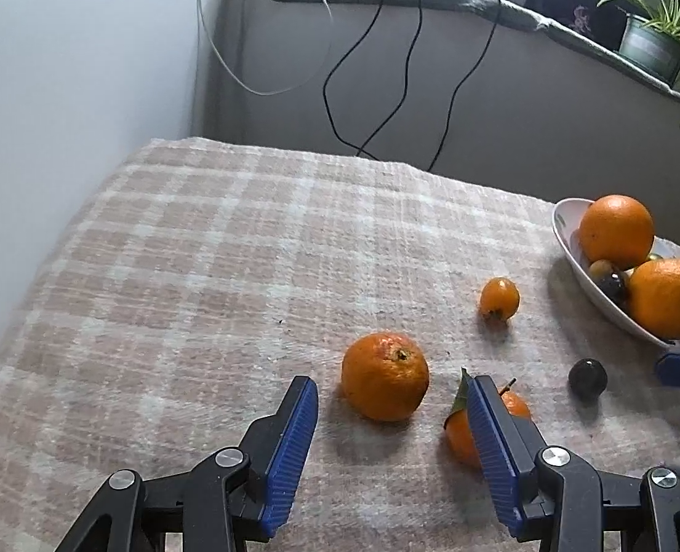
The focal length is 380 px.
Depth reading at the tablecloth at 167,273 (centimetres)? 20.2
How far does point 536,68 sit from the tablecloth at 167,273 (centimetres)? 59.5
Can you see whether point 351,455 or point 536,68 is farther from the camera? point 536,68
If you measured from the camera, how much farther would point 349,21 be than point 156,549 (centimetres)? 39.3
